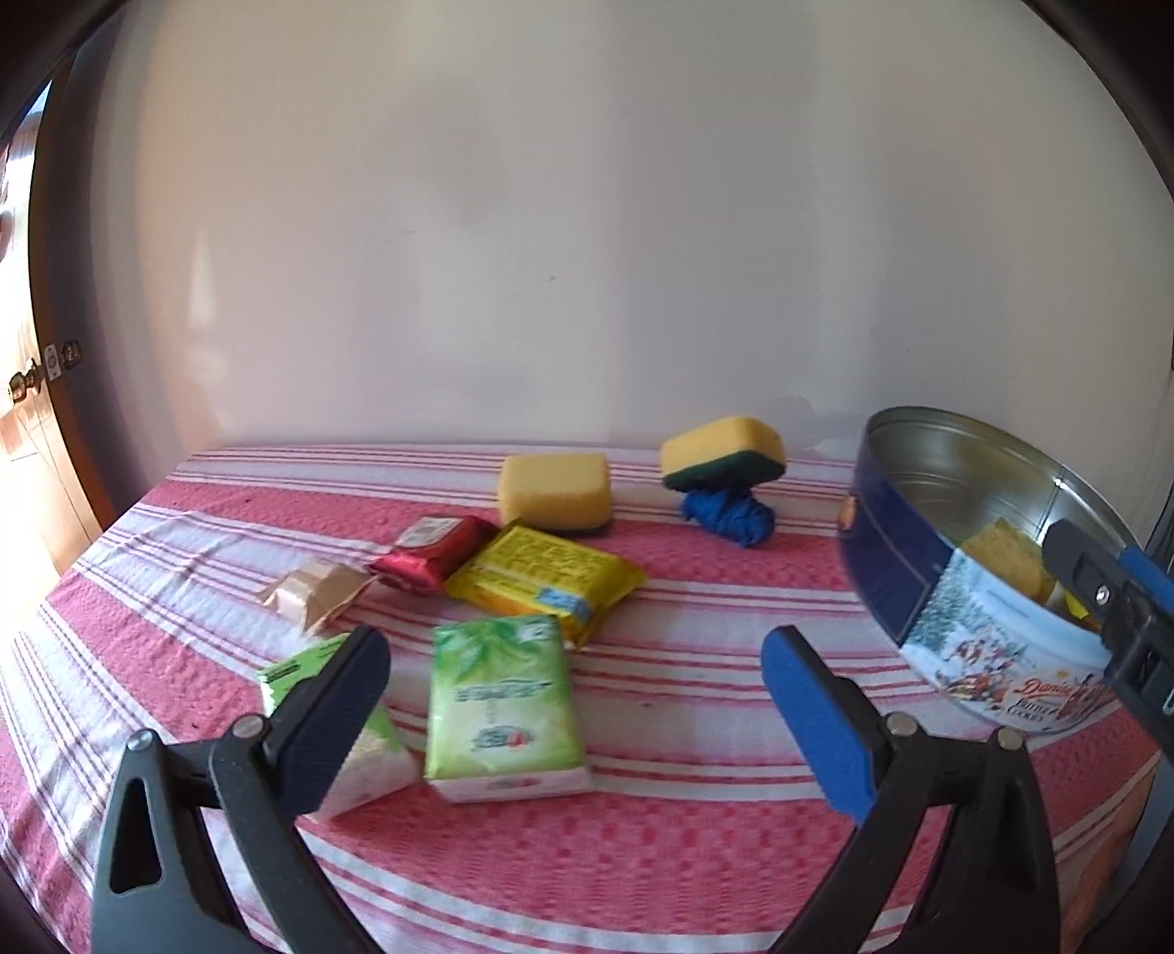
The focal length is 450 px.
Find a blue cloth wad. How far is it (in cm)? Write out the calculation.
Position in the image: (731, 518)
Edges: (717, 536), (739, 491)
Span in the image = sqrt((739 - 717)^2 + (536 - 491)^2) = 50 px
Actual span: about 2.9 cm
Depth = focal length * actual span / span in the image = 450 * 2.9 / 50 = 26.1 cm
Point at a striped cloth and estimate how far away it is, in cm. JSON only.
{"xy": [661, 845], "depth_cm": 11.7}
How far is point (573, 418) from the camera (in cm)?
36.1
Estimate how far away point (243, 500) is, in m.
0.31
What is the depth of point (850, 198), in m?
0.23
